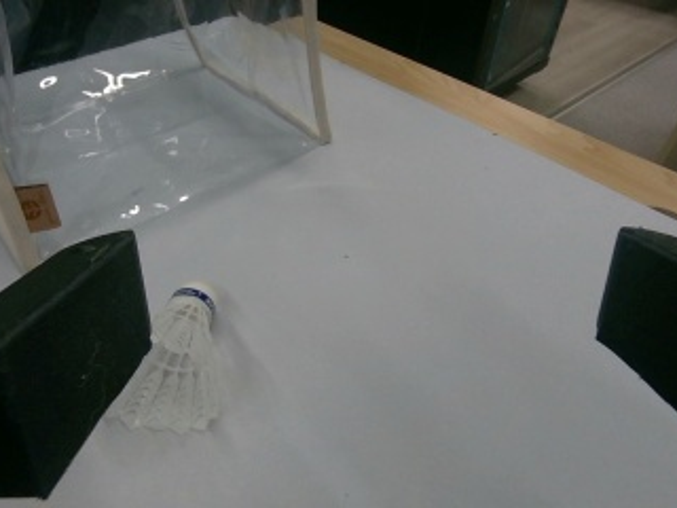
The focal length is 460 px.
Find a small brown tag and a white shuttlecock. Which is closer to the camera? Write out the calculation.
Small brown tag: pixel (37, 208), depth ≈ 27.4 cm
White shuttlecock: pixel (172, 365), depth ≈ 24.8 cm
Compare the depths: 24.8 < 27.4
Answer: white shuttlecock
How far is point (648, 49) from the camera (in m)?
2.17
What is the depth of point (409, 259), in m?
0.31
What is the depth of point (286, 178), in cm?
36.4
